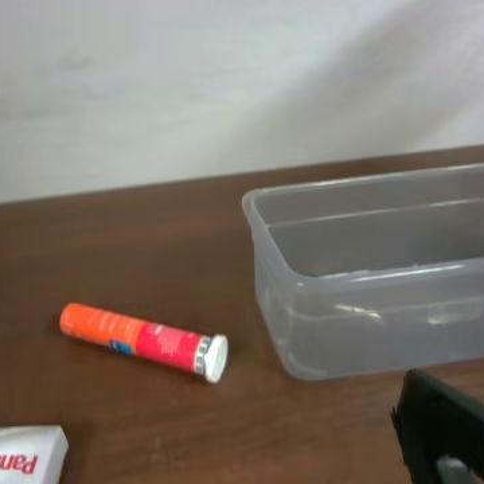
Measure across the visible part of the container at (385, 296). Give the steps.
Real size ≈ 15.7 cm
Edges: (424, 171), (449, 360)
Size in pixels = √((449 - 424)² + (360 - 171)²) = 191 px
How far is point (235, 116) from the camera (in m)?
0.61
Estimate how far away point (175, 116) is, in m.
0.60
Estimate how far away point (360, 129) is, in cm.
64.5
